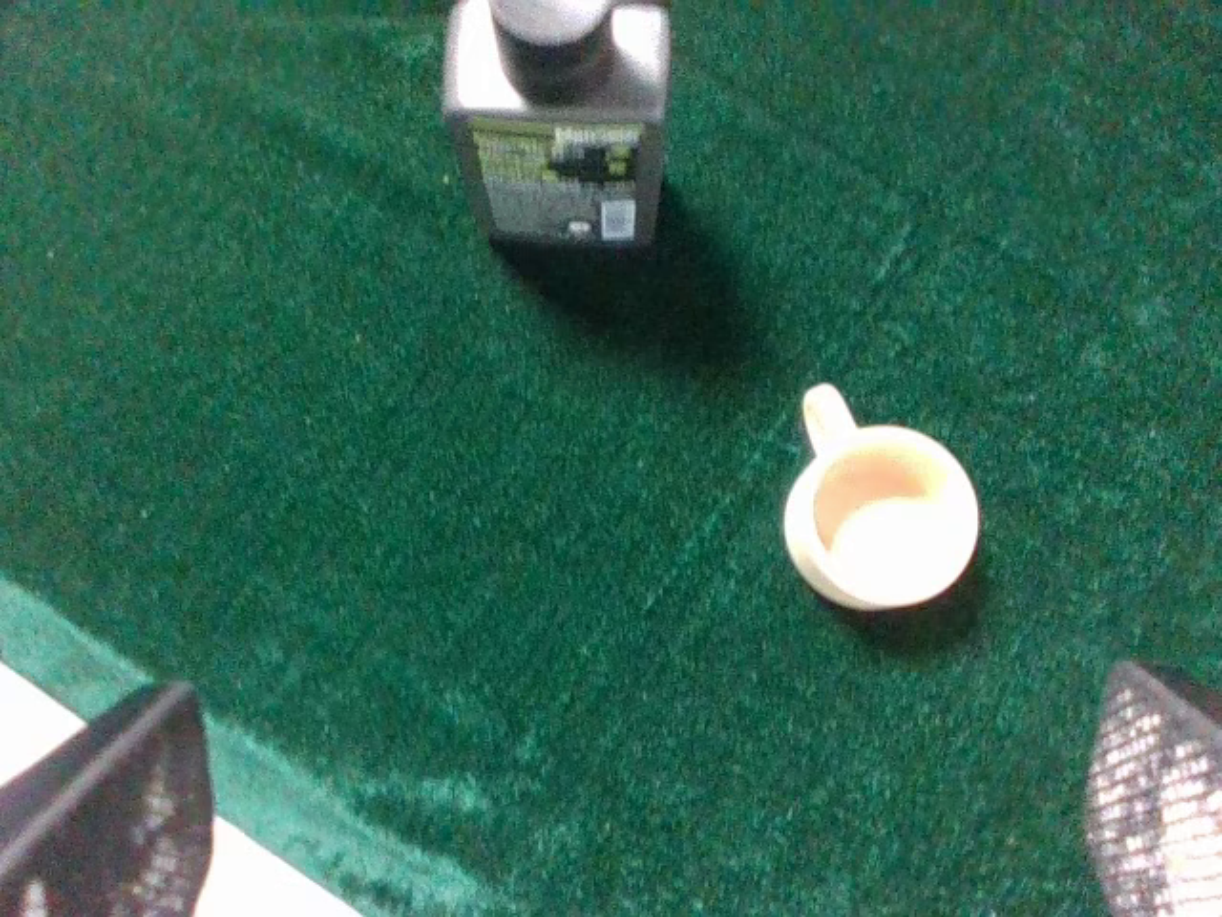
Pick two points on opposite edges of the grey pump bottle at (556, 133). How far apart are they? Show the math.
Real size ≈ 6.1 cm
Edges: (453, 133), (663, 133)
Size in the image = 663 - 453 = 210 px
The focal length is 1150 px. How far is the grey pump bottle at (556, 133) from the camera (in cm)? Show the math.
Depth = focal length · real size / size in the image = 1150 · 6.1 / 210 = 33.4 cm
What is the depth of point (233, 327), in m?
0.412
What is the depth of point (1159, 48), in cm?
43.4
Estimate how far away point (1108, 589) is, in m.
0.398
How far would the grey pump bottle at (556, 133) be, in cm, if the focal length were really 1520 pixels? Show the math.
Depth = focal length · real size / size in the image = 1520 · 6.1 / 210 = 44.2 cm
